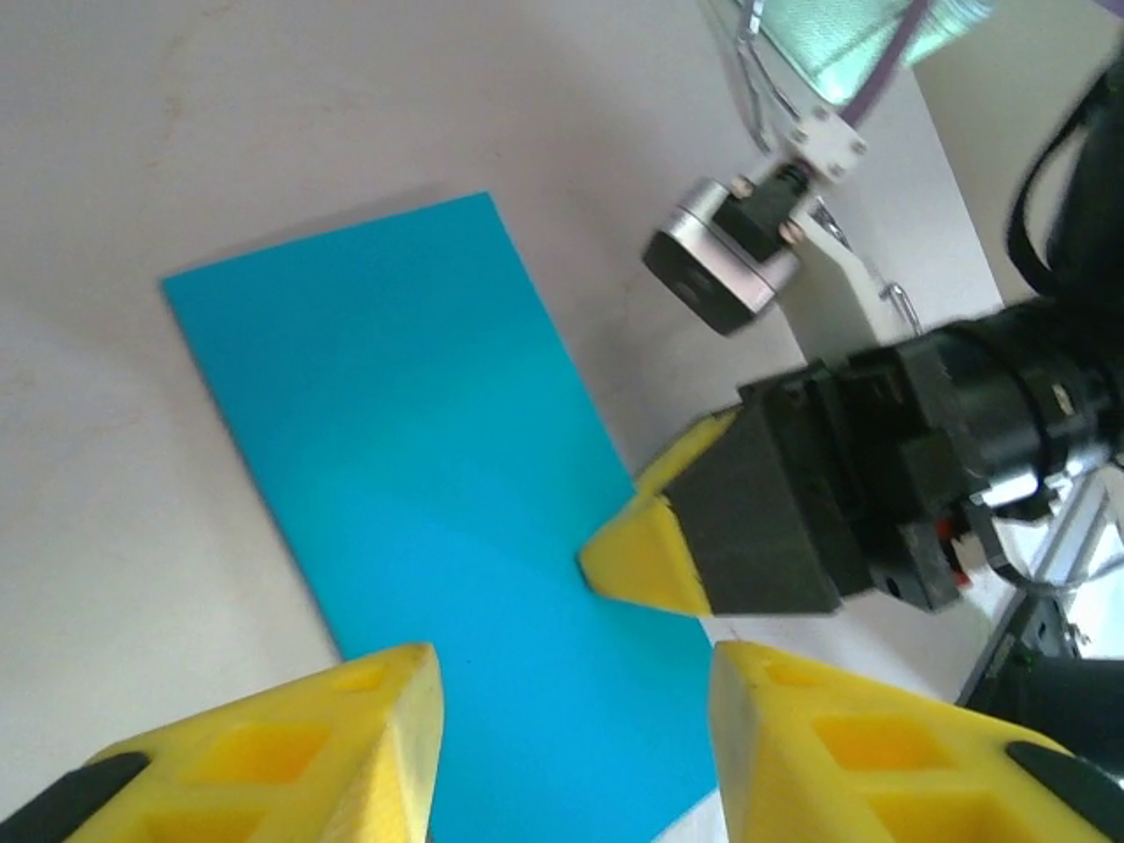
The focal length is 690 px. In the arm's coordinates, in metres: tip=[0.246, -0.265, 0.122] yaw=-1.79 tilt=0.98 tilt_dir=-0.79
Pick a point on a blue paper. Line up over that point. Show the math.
Blue paper: at (392, 376)
Where the gripper would land: (309, 665)
Error right in the picture ≈ 0.011 m
Error up in the picture ≈ 0.077 m
Picture right, in the arm's axes = (cos(yaw), sin(yaw)) = (cos(-1.79), sin(-1.79)) = (-0.217, -0.976)
Picture up, in the arm's axes = (-sin(yaw), cos(yaw)) = (0.976, -0.217)
Move = error right · picture right + error up · picture up = 0.011 · (-0.217, -0.976) + 0.077 · (0.976, -0.217) = (0.073, -0.027) m
New position = tip + move = (0.246, -0.265) + (0.073, -0.027) = (0.319, -0.292) m
Distance to move = √(0.073² + (-0.027)²) = 0.078 m
Already lined up (within 0.02 m)? 0.078 ≥ 0.02, so no
